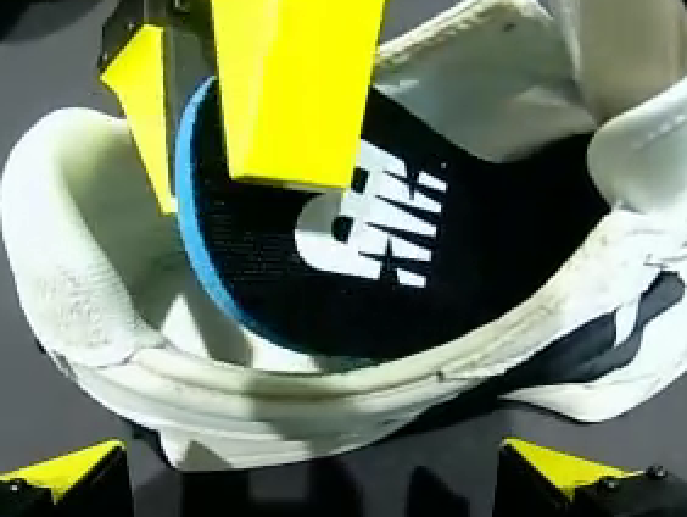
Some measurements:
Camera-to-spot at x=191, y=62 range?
That's 9.0 cm.

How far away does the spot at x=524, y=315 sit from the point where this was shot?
8.9 cm from the camera.

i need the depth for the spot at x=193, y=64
Depth: 9.0 cm.

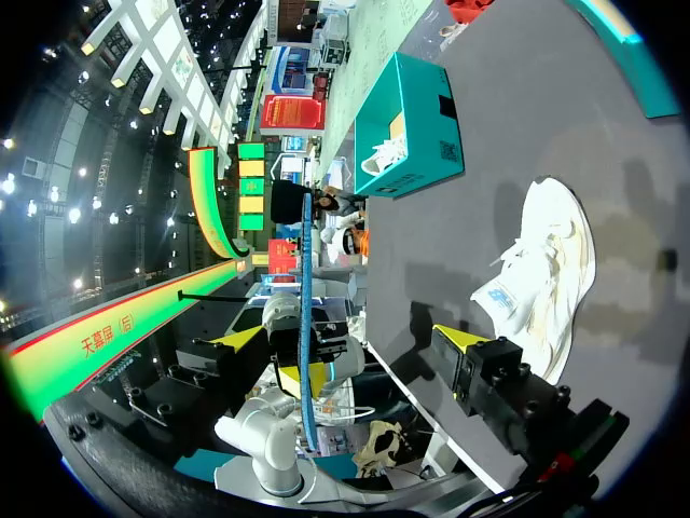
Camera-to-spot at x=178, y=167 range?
That's 495.9 cm.

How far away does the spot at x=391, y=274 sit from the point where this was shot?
78.0 cm from the camera.

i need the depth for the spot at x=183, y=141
Depth: 491.0 cm.

